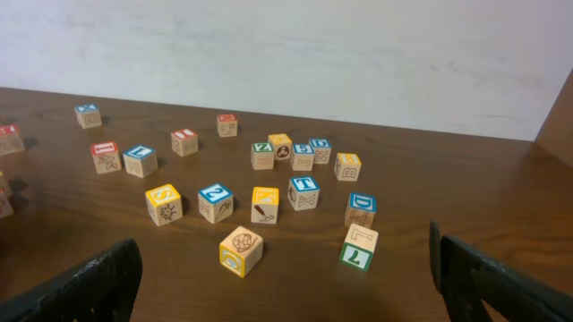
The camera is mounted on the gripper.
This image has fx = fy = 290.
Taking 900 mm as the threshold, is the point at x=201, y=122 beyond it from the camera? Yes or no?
No
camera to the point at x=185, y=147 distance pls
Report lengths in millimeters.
438 mm
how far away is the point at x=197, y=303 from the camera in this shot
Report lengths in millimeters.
248 mm
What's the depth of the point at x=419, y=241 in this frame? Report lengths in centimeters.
33 cm
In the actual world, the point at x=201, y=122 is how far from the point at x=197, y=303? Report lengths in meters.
0.37 m
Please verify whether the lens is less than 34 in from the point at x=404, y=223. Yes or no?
Yes
